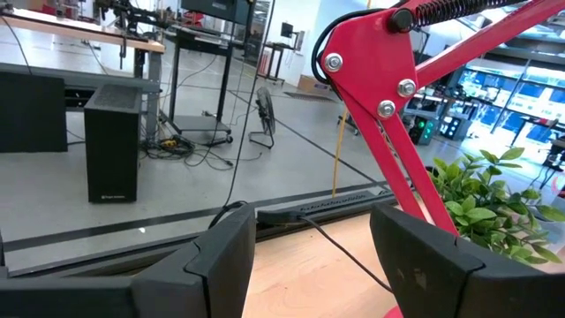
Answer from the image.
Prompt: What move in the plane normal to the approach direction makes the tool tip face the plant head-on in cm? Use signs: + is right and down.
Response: [22.8, 11.1]

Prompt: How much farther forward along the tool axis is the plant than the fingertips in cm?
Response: 19.3

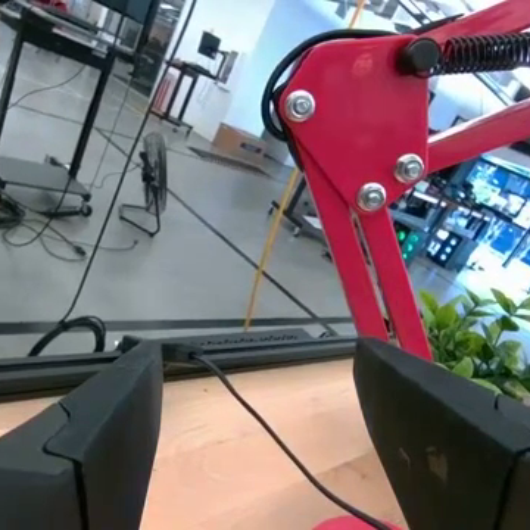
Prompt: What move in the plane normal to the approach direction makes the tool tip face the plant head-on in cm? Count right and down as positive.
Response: [20.9, 14.3]

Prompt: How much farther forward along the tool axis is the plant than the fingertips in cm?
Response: 24.0

